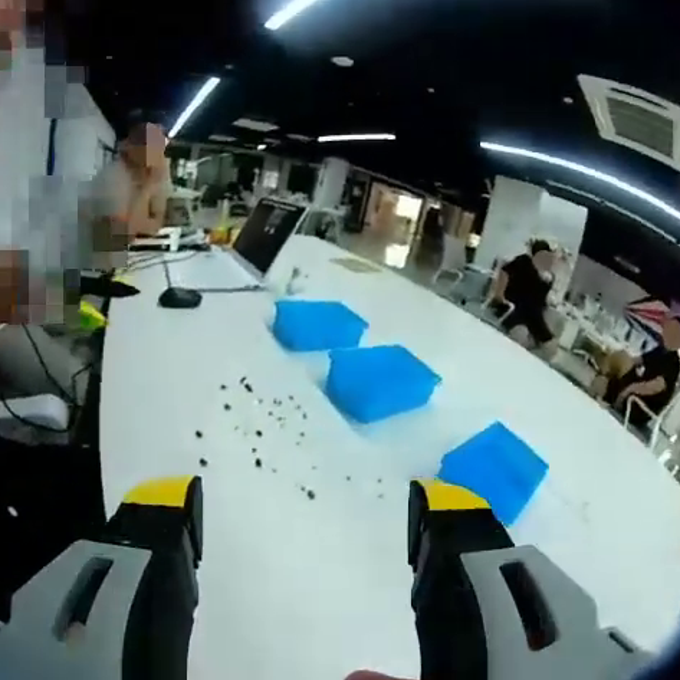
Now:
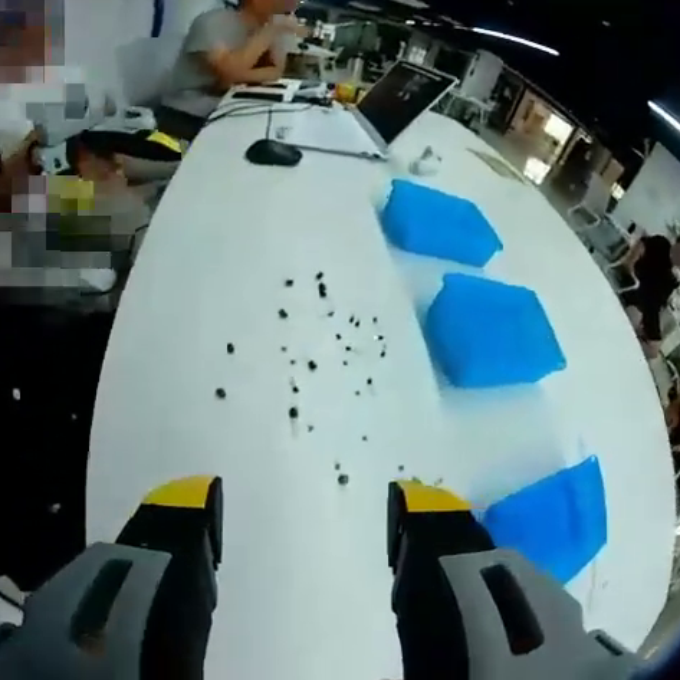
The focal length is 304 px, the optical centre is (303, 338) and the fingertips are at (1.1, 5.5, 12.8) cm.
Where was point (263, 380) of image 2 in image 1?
[229, 448]
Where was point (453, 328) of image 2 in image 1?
[348, 387]
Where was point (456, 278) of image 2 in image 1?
[339, 353]
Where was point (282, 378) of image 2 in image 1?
[242, 445]
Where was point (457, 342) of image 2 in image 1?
[355, 395]
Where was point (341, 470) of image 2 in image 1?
[308, 490]
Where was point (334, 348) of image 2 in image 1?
[270, 420]
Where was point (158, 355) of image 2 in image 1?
[145, 448]
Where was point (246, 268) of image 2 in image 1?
[188, 383]
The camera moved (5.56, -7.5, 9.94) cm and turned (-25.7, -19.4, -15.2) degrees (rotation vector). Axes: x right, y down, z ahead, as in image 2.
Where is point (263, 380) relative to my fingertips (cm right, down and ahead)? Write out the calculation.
Same point in image 1: (229, 448)
Lens distortion: too large to triangulate
Depth by eye ≈ 25.8 cm
Right of the camera = (x - centre x) · depth / focal length = (263 - 303) · 25.8 / 304 = -3.4 cm
Down from the camera = (y - centre y) · depth / focal length = (380 - 338) · 25.8 / 304 = 3.6 cm
Offset = (right, down, depth) - fingertips = (-3.4, 3.6, 25.8) - (1.1, 5.5, 12.8) = (-4.5, -1.9, 13.0) cm
Between the fingers? no
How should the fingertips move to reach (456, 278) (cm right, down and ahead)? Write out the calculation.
Same point in image 1: (339, 353)
Lens distortion: too large to triangulate
Depth by eye ≈ 29.8 cm
Right of the camera ≈ 16.7 cm
Down from the camera ≈ -6.6 cm
Offset = (right, down, depth) - fingertips = (16.7, -6.6, 29.8) - (1.1, 5.5, 12.8) = (15.6, -12.1, 17.0) cm
Between the fingers? no
